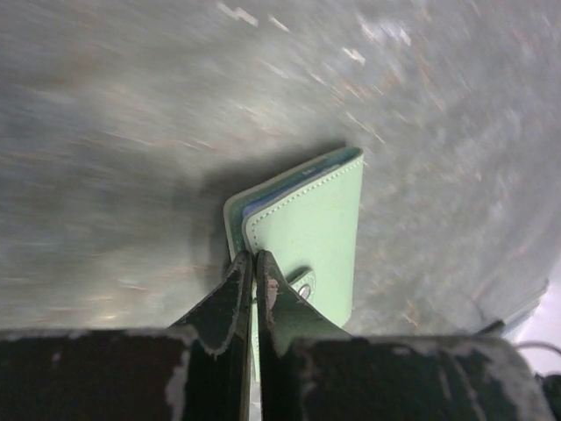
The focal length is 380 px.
Operator: Checking: how far is the spot at (224, 46) from my camera right now in inches? Leave out the unit.
Robot: 5.0
Operator: Checking: how far is the spot at (434, 267) from my camera right now in inches? Leave out the unit.
Robot: 13.2
Operator: Checking: how far is the spot at (98, 280) from my camera right now in inches? Leave out the unit.
Robot: 5.3
